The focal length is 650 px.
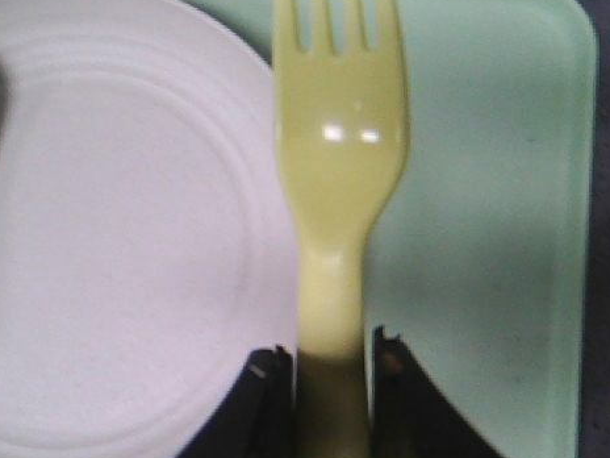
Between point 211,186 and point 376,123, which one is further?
point 211,186

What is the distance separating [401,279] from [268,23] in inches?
5.00

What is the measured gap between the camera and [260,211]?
0.28 metres

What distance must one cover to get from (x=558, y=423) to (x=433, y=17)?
17.8cm

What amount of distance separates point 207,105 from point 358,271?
7.35 inches

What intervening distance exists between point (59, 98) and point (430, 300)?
0.18 m

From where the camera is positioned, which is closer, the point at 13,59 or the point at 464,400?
the point at 464,400

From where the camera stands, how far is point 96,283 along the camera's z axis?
0.916 feet

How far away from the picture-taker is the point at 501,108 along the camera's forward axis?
280mm

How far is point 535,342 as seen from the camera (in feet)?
0.88

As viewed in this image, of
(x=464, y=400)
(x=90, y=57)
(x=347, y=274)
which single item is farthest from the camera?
(x=90, y=57)

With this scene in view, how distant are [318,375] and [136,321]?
0.18 metres

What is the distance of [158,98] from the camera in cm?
28.6

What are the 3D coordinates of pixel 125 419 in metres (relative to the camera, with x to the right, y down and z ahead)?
(-0.075, 0.079, 0.274)

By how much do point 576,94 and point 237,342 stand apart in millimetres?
179

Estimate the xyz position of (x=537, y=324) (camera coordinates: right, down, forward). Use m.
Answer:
(0.097, 0.040, 0.270)

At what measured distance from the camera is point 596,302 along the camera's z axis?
272 mm

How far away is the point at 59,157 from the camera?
285 mm

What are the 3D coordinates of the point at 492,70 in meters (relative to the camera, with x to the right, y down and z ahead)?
(0.082, -0.069, 0.281)

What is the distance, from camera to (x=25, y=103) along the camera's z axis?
0.29 meters

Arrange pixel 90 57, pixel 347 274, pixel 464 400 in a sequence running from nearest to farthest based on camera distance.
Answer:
pixel 347 274 → pixel 464 400 → pixel 90 57

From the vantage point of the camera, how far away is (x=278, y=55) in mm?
123

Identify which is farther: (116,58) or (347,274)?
(116,58)
